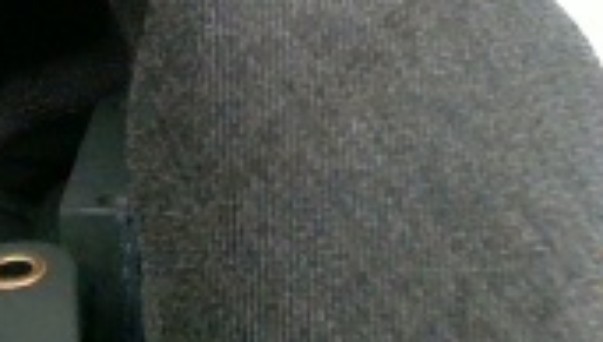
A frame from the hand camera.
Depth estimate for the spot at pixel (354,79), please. 2.7 in
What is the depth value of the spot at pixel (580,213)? 2.7 in
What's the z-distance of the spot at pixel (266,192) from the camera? 2.7 in
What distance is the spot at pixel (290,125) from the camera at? 2.7 in
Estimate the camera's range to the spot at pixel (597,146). 2.8 in
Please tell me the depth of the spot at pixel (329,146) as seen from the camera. 2.7 in
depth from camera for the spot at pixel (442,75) 2.7 in
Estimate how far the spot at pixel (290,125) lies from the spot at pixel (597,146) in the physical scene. 1.1 in
